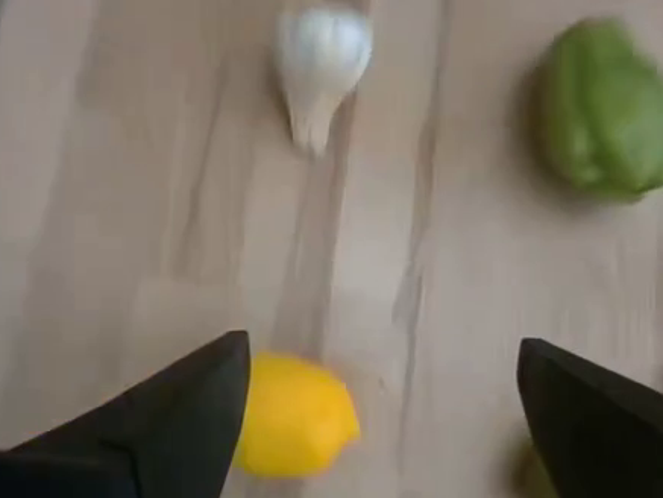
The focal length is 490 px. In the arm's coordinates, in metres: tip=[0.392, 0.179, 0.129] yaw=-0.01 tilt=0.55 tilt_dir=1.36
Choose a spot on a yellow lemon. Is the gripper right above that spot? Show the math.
Yellow lemon: at (299, 428)
Spot straight below the gripper: (334, 355)
Offset right in the image ≈ -0.018 m
Offset up in the image ≈ -0.028 m
Image right, in the arm's axes = (cos(yaw), sin(yaw)) = (cos(-0.01), sin(-0.01)) = (1.000, -0.010)
Image up, in the arm's axes = (-sin(yaw), cos(yaw)) = (0.010, 1.000)
Move = offset right * image right + offset up * image up = -0.018 * (1.000, -0.010) + (-0.028) * (0.010, 1.000) = (-0.018, -0.028) m
Goal = tip + move = (0.392, 0.179) + (-0.018, -0.028) = (0.374, 0.151) m
Distance to move = sqrt((-0.018)^2 + (-0.028)^2) = 0.033 m
Lined up (within 0.02 m)? 0.033 >= 0.02, so no
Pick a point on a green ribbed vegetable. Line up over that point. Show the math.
Green ribbed vegetable: at (616, 114)
Spot straight below the gripper: (334, 355)
Offset right in the image ≈ 0.127 m
Offset up in the image ≈ 0.111 m
Image right, in the arm's axes = (cos(yaw), sin(yaw)) = (cos(-0.01), sin(-0.01)) = (1.000, -0.010)
Image up, in the arm's axes = (-sin(yaw), cos(yaw)) = (0.010, 1.000)
Move = offset right * image right + offset up * image up = 0.127 * (1.000, -0.010) + 0.111 * (0.010, 1.000) = (0.128, 0.110) m
Goal = tip + move = (0.392, 0.179) + (0.128, 0.110) = (0.520, 0.289) m
Distance to move = sqrt(0.128^2 + 0.110^2) = 0.169 m
Lined up to begin with (within 0.02 m)? 0.169 >= 0.02, so no
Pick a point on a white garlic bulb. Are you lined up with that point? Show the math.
White garlic bulb: at (326, 34)
Spot straight below the gripper: (334, 355)
Offset right in the image ≈ -0.009 m
Offset up in the image ≈ 0.145 m
Image right, in the arm's axes = (cos(yaw), sin(yaw)) = (cos(-0.01), sin(-0.01)) = (1.000, -0.010)
Image up, in the arm's axes = (-sin(yaw), cos(yaw)) = (0.010, 1.000)
Move = offset right * image right + offset up * image up = -0.009 * (1.000, -0.010) + 0.145 * (0.010, 1.000) = (-0.008, 0.145) m
Goal = tip + move = (0.392, 0.179) + (-0.008, 0.145) = (0.384, 0.324) m
Distance to move = sqrt((-0.008)^2 + 0.145^2) = 0.145 m
Lined up (within 0.02 m)? 0.145 >= 0.02, so no
